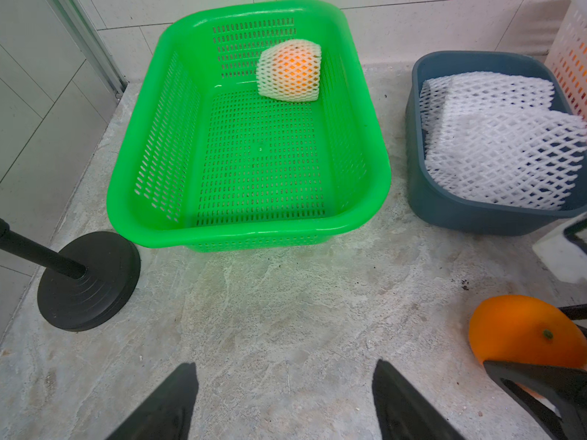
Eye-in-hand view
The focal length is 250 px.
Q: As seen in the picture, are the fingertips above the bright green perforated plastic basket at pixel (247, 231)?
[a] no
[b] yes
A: a
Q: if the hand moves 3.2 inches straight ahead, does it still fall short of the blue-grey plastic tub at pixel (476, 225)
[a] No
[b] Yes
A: b
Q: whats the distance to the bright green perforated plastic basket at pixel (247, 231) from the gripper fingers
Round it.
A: 5 inches.
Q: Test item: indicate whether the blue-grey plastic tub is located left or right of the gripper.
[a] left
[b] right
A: b
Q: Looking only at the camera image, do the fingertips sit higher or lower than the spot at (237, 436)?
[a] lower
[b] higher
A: b
